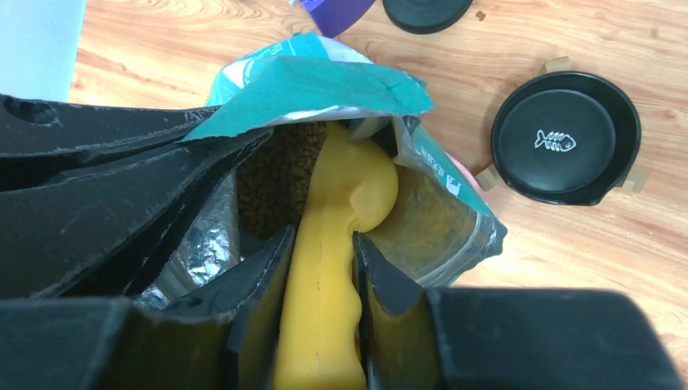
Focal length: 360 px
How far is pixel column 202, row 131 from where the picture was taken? approximately 3.9in
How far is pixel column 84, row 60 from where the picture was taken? approximately 23.6in
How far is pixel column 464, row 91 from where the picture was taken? approximately 16.4in
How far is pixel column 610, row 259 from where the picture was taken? approximately 14.9in
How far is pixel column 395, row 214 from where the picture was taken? approximately 7.7in
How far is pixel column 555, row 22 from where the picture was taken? approximately 15.2in
